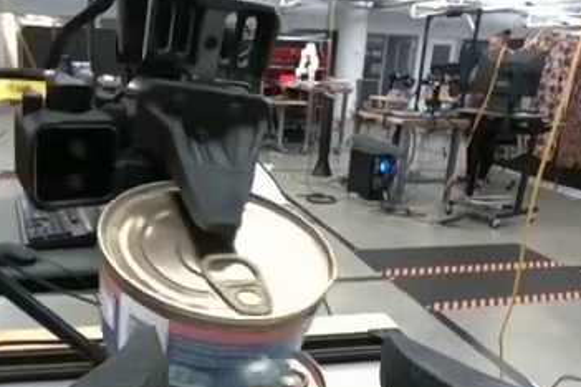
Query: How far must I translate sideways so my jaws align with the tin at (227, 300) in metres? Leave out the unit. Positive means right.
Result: -0.011
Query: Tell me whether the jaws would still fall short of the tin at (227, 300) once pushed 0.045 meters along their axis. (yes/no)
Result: yes
